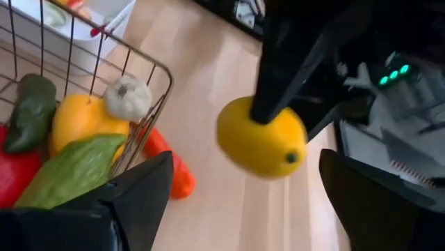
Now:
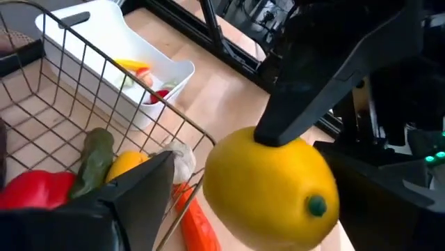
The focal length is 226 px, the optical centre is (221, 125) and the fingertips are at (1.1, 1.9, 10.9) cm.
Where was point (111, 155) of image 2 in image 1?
[53, 102]
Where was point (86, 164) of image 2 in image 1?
[18, 112]
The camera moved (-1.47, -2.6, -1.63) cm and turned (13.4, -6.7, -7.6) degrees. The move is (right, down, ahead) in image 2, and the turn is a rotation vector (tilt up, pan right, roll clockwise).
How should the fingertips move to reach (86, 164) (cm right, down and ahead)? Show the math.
In image 1: (18, 112)
Lens distortion: small
Without the rotation = (18, 112) rotated by (-13.4, 6.7, 7.6) degrees = (61, 141)
Parallax in x = 61 − 86 = -25 px
Pixels from centre = 61 − 221 = -160 px
Depth = (focal length × move right − pixels from centre × move ahead) ÷ parallax = (226 × (-1.47) − (-160) × (-1.63)) ÷ (-25) = (-332.22 − 260.8) ÷ (-25) = -593.02 ÷ (-25) = 23.7 cm
Right of the camera ≈ -14.4 cm
Down from the camera ≈ 4.1 cm
From the fingertips = (right, down, depth) − fingertips = (-14.4, 4.1, 23.7) − (1.1, 1.9, 10.9) = (-15.5, 2.2, 12.8) cm
Would the fingertips close on that exact spot? no
